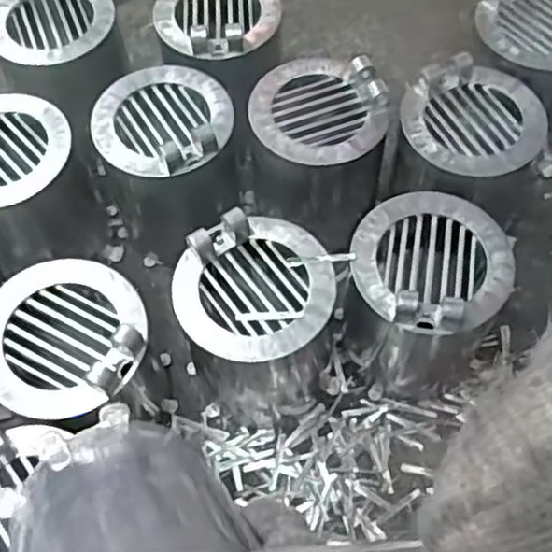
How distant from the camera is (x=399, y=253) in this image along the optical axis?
0.391 meters

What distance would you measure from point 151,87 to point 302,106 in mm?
98

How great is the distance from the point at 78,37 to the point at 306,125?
0.565 feet

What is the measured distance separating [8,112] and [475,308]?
0.309m

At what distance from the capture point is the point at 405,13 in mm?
619

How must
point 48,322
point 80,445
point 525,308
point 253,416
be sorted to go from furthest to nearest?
point 525,308
point 253,416
point 48,322
point 80,445

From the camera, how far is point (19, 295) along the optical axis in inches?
14.84

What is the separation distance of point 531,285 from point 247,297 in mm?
227

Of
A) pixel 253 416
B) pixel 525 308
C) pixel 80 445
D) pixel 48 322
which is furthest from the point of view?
pixel 525 308

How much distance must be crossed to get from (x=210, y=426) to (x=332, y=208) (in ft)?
0.528

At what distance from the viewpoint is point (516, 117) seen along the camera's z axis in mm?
432

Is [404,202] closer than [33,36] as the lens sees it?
Yes

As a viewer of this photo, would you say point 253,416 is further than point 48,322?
Yes

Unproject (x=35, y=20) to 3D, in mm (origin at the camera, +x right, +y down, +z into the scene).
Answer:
(-166, -177, 482)

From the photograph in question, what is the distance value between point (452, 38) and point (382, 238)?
0.293 metres

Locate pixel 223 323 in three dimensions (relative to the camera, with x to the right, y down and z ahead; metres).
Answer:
(-0.028, 0.025, 0.371)

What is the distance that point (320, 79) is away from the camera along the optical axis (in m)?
0.454

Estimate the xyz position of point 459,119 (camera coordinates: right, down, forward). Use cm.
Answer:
(11.5, -9.8, 43.7)

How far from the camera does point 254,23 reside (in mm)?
476

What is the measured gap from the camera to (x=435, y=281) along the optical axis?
382 millimetres

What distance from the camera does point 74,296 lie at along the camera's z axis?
0.381 m

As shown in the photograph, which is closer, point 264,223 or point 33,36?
point 264,223

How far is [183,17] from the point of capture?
48.1cm
